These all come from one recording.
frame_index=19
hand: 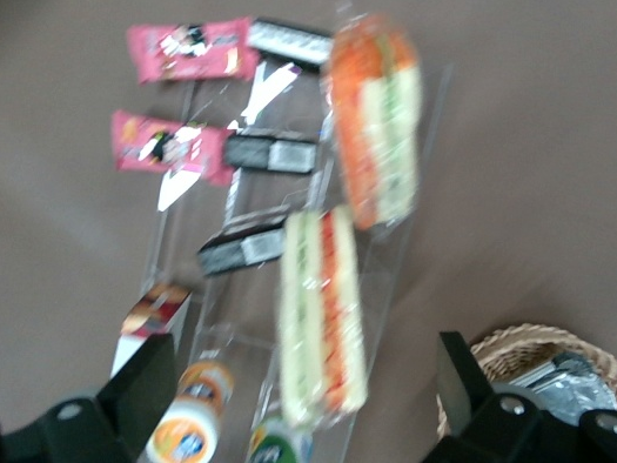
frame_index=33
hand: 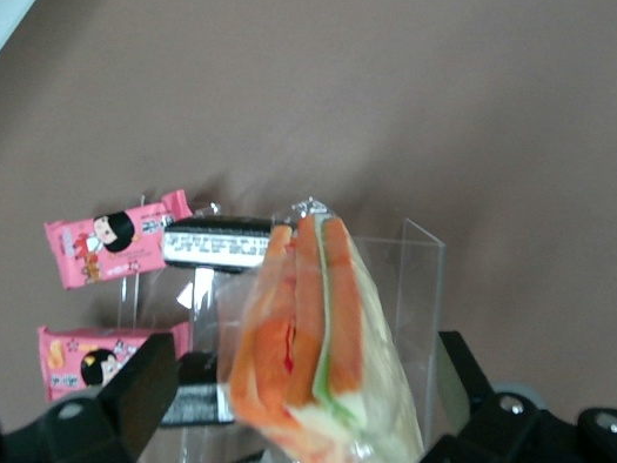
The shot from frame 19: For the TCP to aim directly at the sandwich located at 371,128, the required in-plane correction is 3 cm to the right and 7 cm up.
